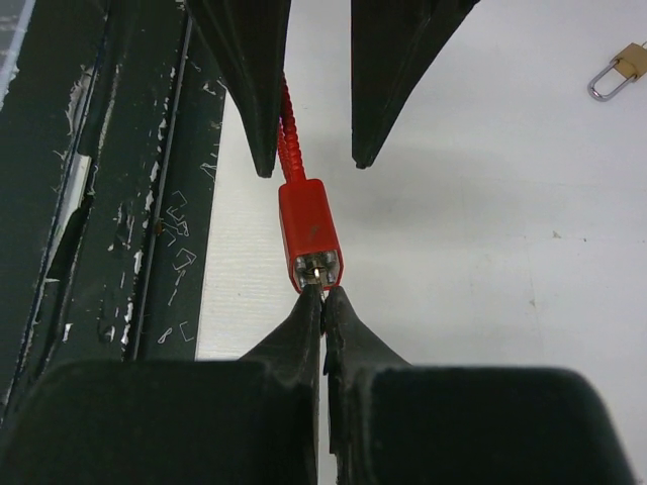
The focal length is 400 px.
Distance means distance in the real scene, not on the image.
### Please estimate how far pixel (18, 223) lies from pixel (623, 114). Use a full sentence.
In the real scene, pixel (18, 223) and pixel (623, 114) are separated by 499 millimetres, point to point.

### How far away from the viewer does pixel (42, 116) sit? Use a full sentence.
Looking through the camera, pixel (42, 116) is about 294 millimetres away.

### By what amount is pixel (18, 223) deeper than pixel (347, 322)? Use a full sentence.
The range offset of pixel (18, 223) beyond pixel (347, 322) is 163 millimetres.

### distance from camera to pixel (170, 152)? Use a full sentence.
Pixel (170, 152) has a depth from the camera of 319 millimetres.

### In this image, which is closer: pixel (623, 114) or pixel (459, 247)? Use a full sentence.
Measured from the camera, the closer of pixel (623, 114) and pixel (459, 247) is pixel (459, 247).

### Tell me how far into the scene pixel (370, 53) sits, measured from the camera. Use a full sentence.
Pixel (370, 53) sits 151 millimetres from the camera.

